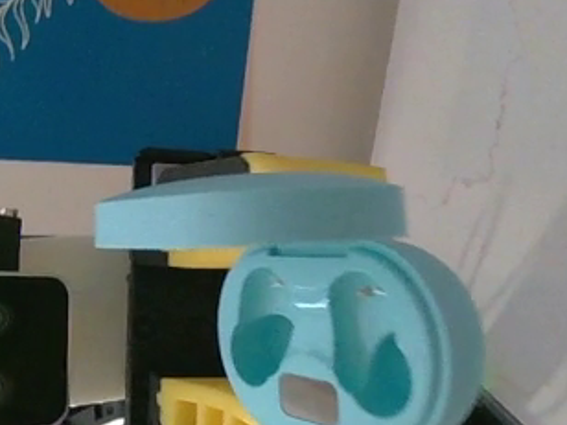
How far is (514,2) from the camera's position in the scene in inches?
21.60

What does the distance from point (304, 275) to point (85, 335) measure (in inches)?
3.92

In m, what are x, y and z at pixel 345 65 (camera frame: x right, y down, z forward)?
(0.064, -0.153, 0.781)

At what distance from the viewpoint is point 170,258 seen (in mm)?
196

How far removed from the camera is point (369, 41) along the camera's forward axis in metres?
0.780

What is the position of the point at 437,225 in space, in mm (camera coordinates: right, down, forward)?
(132, 12, 633)

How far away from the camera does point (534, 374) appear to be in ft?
1.657

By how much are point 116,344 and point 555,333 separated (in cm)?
36.5

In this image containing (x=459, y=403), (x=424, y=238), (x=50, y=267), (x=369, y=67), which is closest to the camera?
(x=459, y=403)

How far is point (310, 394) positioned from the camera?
0.130 metres

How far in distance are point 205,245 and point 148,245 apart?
0.013 m

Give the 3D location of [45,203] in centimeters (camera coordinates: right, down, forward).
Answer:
(-24.4, -0.9, 73.1)

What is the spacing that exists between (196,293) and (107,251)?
0.031 m

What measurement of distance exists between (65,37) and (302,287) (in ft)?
2.032

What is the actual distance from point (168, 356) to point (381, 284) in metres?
0.100

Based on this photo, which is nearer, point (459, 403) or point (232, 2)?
point (459, 403)

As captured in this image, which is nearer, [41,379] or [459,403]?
[459,403]

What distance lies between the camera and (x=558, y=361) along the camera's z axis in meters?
0.484

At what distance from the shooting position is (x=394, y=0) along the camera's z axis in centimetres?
77.7

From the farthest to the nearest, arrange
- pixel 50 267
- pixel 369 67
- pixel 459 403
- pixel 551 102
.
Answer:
1. pixel 369 67
2. pixel 551 102
3. pixel 50 267
4. pixel 459 403

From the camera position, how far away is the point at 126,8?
27.38 inches

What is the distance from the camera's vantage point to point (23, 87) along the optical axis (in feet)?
2.262

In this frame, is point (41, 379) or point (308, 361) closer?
point (308, 361)
